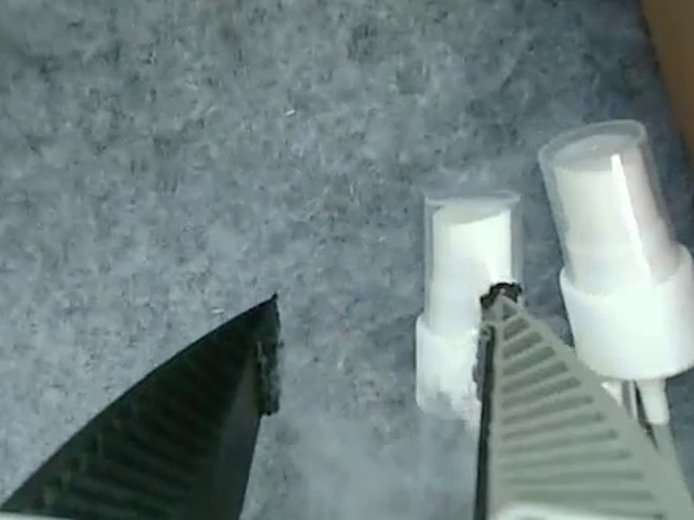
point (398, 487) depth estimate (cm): 15.9
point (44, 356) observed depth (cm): 15.7
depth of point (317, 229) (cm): 14.4
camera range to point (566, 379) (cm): 10.7
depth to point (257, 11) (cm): 13.3
